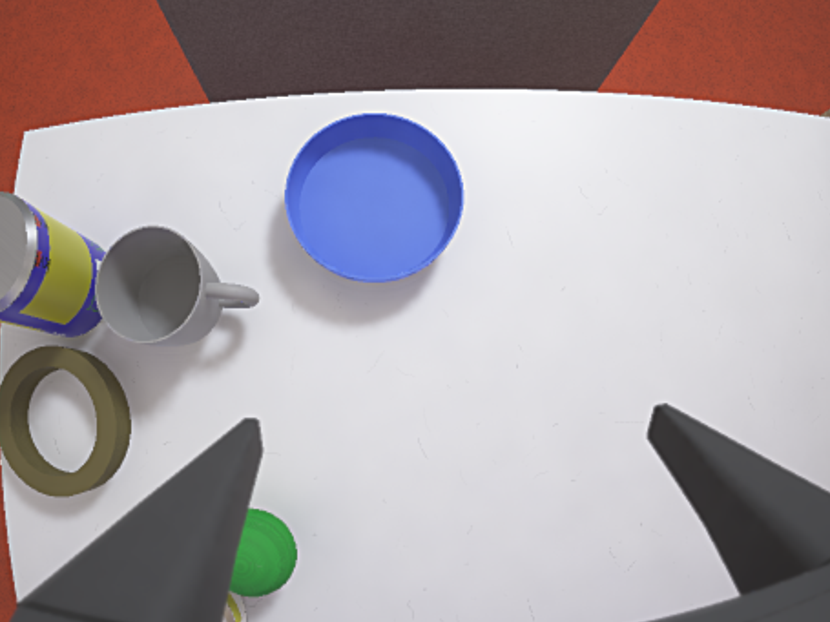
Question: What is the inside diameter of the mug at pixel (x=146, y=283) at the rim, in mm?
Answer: 68 millimeters

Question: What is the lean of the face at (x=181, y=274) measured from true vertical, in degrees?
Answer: 90 degrees

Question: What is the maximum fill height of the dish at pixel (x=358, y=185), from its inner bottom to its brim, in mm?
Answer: 24 millimeters

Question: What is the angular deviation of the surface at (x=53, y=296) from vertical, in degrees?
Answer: 0 degrees

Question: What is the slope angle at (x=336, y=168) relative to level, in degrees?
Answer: 0 degrees

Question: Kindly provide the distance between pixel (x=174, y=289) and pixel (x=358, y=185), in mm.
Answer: 145 millimeters

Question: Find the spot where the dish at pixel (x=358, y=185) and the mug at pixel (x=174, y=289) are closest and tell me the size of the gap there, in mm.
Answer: 39 millimeters

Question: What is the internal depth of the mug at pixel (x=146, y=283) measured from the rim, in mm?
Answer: 56 millimeters

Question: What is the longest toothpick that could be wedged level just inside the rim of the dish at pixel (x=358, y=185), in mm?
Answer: 111 millimeters

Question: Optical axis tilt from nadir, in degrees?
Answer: 10 degrees

